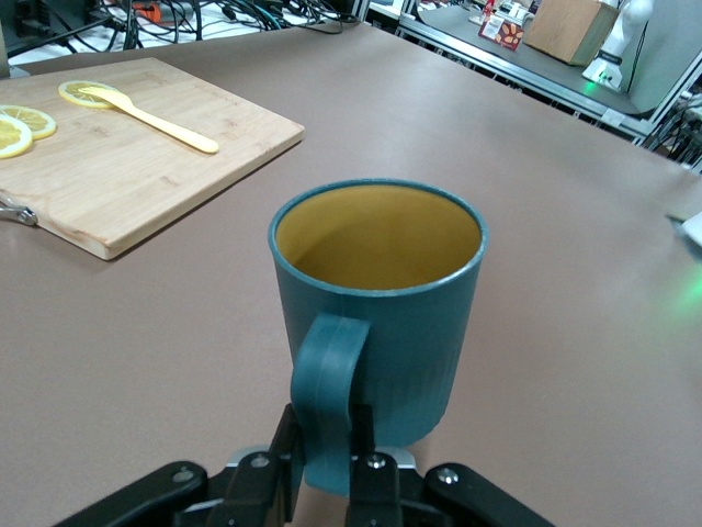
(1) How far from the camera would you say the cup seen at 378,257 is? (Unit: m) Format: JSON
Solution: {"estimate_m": 0.204}
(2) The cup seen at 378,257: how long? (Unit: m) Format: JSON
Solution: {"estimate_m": 0.113}
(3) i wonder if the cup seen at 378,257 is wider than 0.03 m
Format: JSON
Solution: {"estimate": true}
